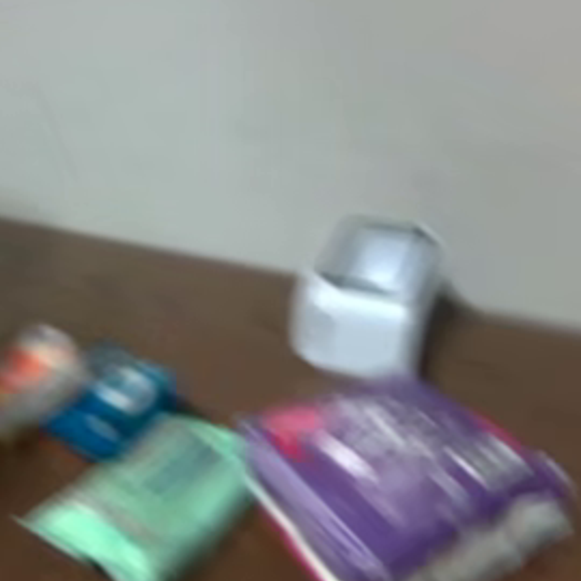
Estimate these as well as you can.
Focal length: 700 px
<question>If the arm on the image's right takes whichever of the two is further right, which does it take, the mint-green packet seen at (149, 511) or the purple pack?</question>
<answer>the purple pack</answer>
<question>Would a gripper nudging the purple pack straight to the image's closest side edge push it left or right?</question>
<answer>right</answer>
<question>If this photo were rotated 360 degrees, which side would the mint-green packet seen at (149, 511) be on, left or right?</question>
<answer>left</answer>
